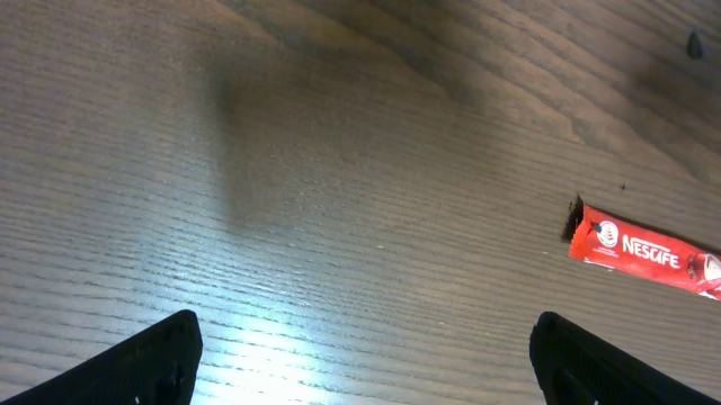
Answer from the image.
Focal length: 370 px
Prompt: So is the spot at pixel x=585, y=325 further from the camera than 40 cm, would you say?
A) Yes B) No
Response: B) No

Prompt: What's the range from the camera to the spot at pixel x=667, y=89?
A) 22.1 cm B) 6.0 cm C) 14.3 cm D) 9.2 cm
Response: A) 22.1 cm

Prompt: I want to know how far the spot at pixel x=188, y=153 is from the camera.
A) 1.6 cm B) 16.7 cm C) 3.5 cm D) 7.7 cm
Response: B) 16.7 cm

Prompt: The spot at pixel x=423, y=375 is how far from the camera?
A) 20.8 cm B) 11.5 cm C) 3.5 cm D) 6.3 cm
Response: A) 20.8 cm

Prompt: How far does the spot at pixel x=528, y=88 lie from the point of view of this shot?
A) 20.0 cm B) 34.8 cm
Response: A) 20.0 cm

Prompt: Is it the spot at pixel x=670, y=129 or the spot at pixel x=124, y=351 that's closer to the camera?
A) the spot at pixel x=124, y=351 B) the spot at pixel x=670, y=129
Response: A) the spot at pixel x=124, y=351

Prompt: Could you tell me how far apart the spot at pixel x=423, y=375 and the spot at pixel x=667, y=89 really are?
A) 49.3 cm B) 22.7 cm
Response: B) 22.7 cm

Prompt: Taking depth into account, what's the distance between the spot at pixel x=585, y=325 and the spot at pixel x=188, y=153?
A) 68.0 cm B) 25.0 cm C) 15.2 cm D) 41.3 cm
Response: B) 25.0 cm

